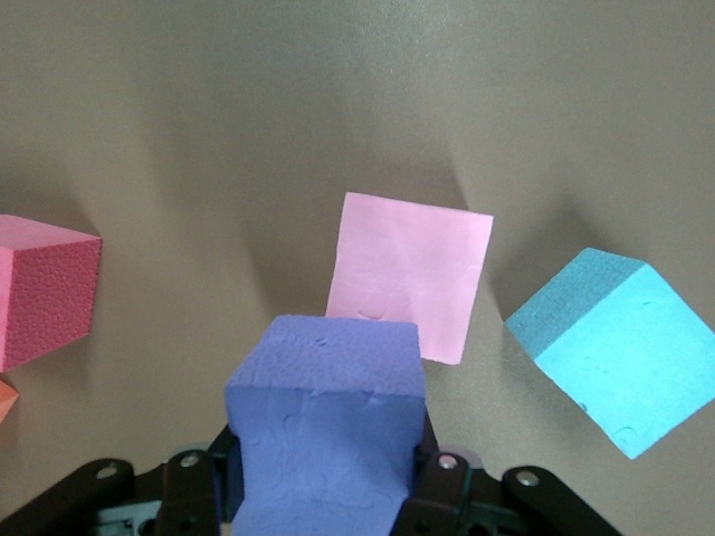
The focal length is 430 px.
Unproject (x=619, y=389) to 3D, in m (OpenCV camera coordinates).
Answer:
(0.107, 0.048, 0.177)

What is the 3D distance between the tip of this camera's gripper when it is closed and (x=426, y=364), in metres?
0.09

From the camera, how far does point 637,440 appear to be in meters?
0.18

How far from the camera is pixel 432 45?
21.7 cm

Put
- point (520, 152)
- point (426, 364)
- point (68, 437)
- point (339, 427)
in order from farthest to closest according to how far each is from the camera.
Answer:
point (68, 437) > point (426, 364) > point (520, 152) > point (339, 427)

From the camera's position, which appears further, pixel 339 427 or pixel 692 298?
pixel 692 298

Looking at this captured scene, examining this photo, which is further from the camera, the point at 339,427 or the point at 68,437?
the point at 68,437

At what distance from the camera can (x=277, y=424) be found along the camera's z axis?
0.414ft

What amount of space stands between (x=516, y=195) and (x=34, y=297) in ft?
0.81

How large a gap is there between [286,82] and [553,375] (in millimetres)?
192

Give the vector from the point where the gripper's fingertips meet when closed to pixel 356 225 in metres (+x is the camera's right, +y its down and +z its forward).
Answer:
(0.009, -0.082, 0.012)

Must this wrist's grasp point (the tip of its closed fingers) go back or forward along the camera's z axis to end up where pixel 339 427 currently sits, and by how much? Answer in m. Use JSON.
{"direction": "back", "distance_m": 0.039}

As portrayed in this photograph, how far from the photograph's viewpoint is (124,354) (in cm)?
26.0

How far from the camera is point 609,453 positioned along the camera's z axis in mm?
243

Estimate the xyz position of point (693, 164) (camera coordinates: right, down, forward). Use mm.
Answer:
(166, -54, 215)

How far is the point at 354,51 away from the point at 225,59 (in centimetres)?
6.9

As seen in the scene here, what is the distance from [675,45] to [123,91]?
0.28 meters

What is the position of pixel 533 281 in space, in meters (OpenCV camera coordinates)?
(0.093, 0.005, 0.232)

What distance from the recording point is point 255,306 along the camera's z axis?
0.25 meters

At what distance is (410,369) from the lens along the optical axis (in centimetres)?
13.5

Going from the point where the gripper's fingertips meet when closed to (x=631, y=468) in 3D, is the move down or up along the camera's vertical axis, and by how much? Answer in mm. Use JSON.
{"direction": "down", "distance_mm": 49}

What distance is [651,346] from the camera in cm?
17.4

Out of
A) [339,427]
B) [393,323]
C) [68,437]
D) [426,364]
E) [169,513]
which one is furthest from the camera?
[68,437]

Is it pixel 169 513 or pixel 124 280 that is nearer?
pixel 169 513

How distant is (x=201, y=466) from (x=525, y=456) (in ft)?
0.66

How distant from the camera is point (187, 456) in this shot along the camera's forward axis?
116 mm

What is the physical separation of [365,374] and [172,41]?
20.8 centimetres
